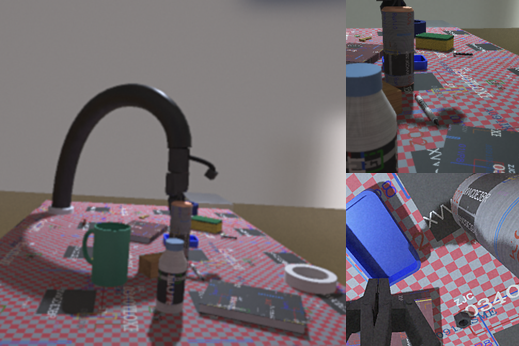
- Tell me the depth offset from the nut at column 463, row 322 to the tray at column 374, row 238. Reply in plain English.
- I'd say -76 mm.
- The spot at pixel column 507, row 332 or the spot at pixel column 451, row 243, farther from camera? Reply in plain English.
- The spot at pixel column 507, row 332 is the more distant one.
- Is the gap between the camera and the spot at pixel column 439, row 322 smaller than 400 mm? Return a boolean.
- true
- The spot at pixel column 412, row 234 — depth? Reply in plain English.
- Looks like 203 mm.
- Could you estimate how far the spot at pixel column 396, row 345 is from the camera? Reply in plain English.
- Roughly 249 mm.
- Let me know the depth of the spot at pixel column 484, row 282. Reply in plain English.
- The depth is 249 mm.
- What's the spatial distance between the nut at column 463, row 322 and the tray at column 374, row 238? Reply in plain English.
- approx 167 mm
